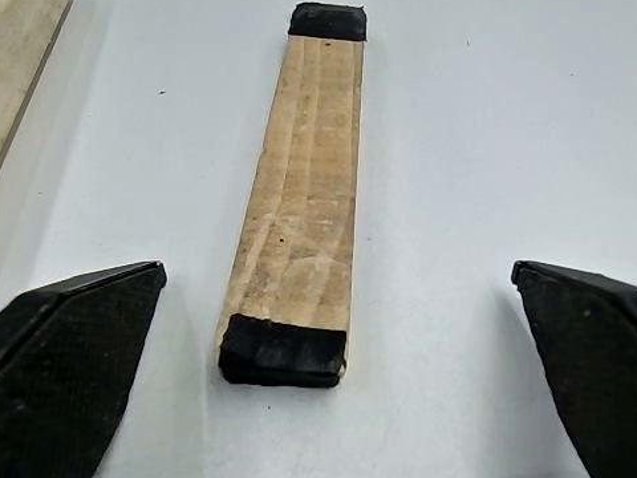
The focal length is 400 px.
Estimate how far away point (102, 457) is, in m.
0.083
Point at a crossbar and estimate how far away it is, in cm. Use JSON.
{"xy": [300, 186], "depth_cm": 10.7}
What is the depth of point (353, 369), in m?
0.094
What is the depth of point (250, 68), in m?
0.142
